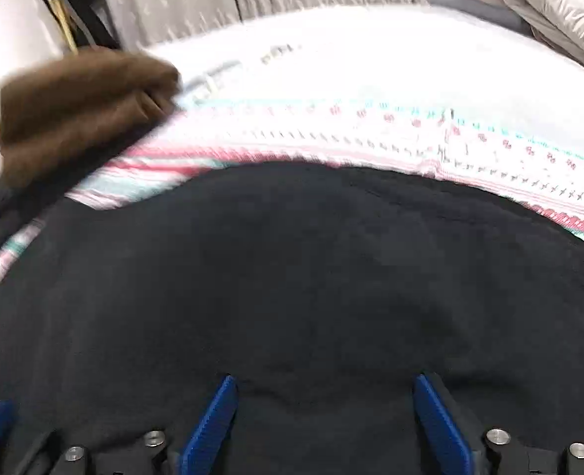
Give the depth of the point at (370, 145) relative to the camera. approximately 9.8 in
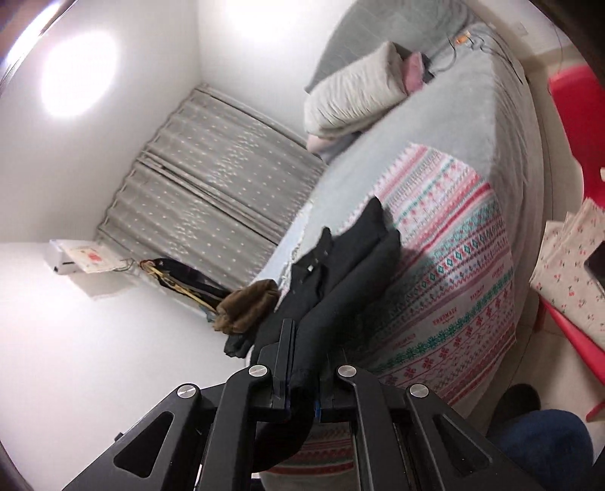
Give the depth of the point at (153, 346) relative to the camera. approximately 59.1 in
